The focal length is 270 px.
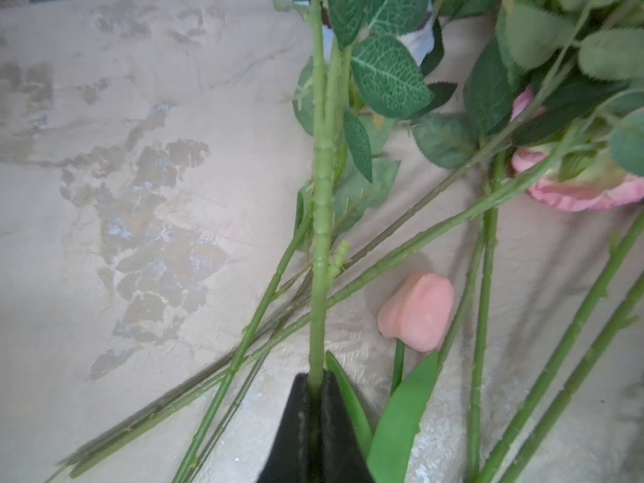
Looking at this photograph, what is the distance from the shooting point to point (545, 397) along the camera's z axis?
0.510ft

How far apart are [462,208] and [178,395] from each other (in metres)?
0.217

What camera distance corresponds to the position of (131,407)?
0.561 feet

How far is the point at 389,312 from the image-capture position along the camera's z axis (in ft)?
0.503

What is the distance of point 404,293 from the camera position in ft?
0.498

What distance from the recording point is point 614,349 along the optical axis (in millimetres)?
159

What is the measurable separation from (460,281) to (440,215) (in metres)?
0.042

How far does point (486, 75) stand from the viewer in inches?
6.69

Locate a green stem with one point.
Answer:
[318, 234]

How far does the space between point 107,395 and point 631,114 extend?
1.030ft

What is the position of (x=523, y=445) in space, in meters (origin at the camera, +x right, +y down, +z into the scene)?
(0.107, 0.102, 0.150)

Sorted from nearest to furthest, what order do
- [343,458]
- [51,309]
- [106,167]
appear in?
[343,458] → [51,309] → [106,167]

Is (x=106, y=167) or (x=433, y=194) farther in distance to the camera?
(x=106, y=167)

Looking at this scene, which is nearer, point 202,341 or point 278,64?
point 202,341

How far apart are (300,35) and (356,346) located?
240mm

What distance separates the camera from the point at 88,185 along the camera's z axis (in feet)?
0.700

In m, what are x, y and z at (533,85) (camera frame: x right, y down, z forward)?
(0.127, -0.088, 0.166)

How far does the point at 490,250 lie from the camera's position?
6.62 inches
